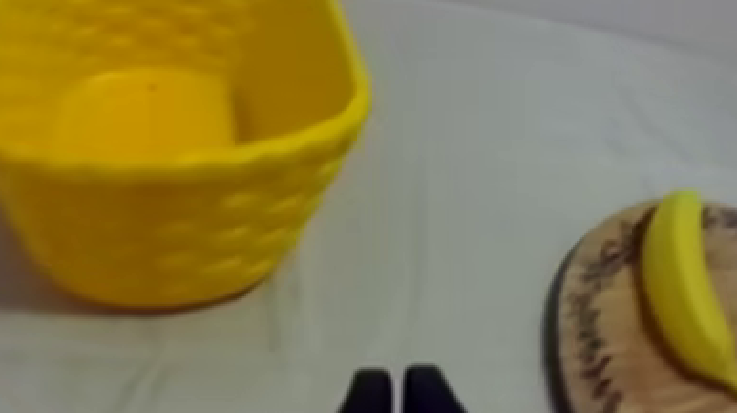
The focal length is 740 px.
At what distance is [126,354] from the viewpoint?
0.351 meters

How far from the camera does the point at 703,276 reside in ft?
1.381

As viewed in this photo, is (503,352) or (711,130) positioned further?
(711,130)

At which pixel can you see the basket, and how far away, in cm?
[157, 104], 47.4 cm

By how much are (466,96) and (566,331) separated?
24.5 cm

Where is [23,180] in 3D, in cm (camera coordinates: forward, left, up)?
(28.2, 14.2, 1.2)

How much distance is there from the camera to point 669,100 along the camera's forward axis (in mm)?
670

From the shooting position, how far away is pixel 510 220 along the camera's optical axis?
48.7cm

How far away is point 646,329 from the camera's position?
429 mm

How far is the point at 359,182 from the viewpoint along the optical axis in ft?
1.590

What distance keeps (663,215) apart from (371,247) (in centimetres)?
19.3

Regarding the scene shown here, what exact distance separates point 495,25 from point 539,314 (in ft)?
1.182

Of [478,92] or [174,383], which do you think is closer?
[174,383]

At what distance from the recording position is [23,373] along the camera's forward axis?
32.7 centimetres

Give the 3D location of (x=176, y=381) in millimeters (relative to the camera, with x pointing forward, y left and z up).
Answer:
(346, 94, -84)

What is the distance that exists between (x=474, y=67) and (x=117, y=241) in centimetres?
39.4

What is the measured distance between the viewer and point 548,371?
1.307 feet

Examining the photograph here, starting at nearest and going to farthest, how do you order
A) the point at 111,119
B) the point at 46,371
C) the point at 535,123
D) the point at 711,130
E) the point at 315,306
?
1. the point at 46,371
2. the point at 315,306
3. the point at 111,119
4. the point at 535,123
5. the point at 711,130
